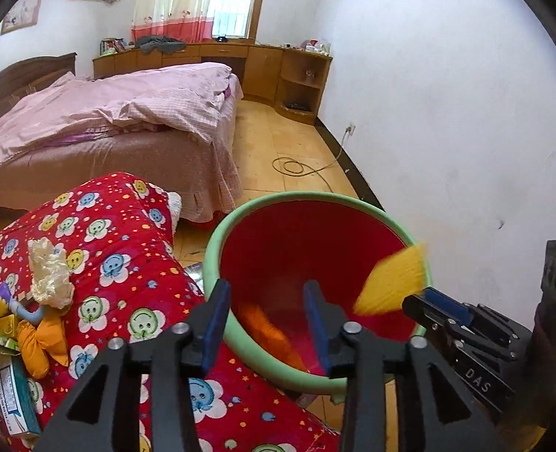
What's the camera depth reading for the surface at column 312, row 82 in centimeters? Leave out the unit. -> 208.3
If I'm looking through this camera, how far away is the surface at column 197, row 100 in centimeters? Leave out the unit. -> 65.0
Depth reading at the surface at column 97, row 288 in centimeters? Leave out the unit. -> 15.9
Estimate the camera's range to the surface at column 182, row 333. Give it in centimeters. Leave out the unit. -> 7.1
